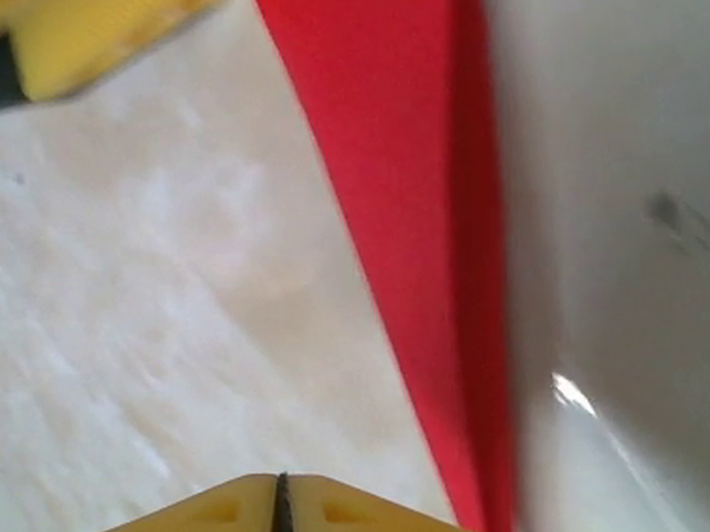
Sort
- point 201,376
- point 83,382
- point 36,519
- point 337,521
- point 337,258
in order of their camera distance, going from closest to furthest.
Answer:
point 337,521, point 337,258, point 201,376, point 83,382, point 36,519

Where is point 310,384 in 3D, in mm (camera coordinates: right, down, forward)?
(-9, 23, 143)

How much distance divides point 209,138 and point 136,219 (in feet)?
0.118

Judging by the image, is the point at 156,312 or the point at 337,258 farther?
the point at 156,312

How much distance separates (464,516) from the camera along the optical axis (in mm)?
120

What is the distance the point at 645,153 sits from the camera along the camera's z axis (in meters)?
0.094

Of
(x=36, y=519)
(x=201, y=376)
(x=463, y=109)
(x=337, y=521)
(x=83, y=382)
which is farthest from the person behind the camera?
(x=36, y=519)

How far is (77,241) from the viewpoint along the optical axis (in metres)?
0.192

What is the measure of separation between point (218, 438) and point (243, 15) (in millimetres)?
93

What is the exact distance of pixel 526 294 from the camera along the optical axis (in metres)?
0.109

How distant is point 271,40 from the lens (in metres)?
0.130

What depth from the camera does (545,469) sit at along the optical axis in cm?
11.4

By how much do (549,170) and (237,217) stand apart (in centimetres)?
6.7

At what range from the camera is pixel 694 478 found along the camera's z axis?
99mm

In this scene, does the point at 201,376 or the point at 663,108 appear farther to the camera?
the point at 201,376

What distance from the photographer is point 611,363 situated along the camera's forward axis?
103mm

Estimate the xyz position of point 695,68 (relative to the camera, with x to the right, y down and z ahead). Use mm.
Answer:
(39, -23, 88)

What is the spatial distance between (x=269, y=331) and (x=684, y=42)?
9.0 centimetres

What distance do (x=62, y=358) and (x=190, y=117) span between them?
0.100 m

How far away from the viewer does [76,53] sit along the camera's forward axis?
114mm

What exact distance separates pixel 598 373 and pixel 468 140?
0.037m

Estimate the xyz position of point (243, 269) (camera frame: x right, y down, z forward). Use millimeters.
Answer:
(-23, 1, 149)

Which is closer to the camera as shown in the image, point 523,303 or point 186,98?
point 523,303
